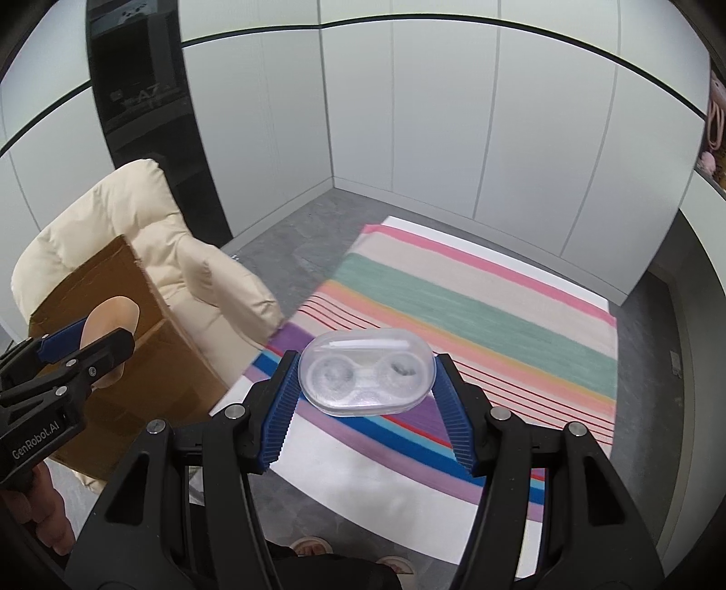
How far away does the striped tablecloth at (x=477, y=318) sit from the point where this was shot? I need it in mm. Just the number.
429
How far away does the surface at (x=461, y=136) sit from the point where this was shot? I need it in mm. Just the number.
1043
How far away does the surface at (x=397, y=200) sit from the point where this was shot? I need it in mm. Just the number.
1488
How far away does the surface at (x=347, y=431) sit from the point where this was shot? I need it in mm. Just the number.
318
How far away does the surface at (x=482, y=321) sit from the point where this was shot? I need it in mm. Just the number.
426
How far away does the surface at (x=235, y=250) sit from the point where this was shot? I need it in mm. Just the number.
1306
